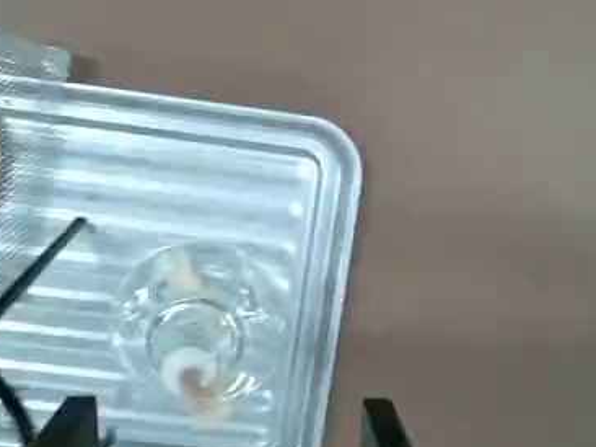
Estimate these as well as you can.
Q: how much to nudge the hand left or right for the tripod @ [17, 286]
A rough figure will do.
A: 12 cm to the left
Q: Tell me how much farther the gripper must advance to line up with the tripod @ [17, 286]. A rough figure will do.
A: 16 cm
